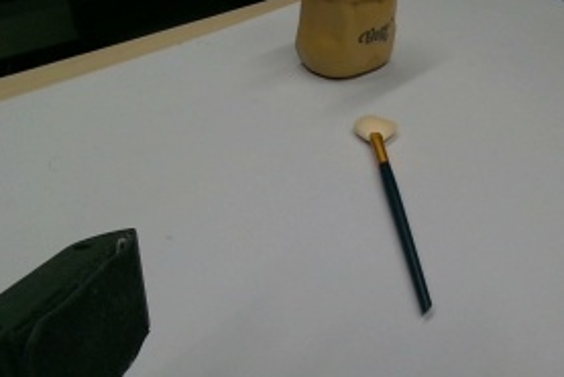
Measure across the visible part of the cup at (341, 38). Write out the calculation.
Actual size ≈ 8.0 cm
Endpoints: (296, 38), (393, 38)
Apparent size = 393 - 296 = 97 px
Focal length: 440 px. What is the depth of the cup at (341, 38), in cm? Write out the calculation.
Depth = focal length × actual size / apparent size = 440 × 8.0 / 97 = 36.3 cm
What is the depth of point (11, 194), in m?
0.26
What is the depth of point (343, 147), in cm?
29.3
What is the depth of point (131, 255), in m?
0.09
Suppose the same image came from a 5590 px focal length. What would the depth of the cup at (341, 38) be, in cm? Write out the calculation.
Depth = focal length × actual size / apparent size = 5590 × 8.0 / 97 = 461.0 cm
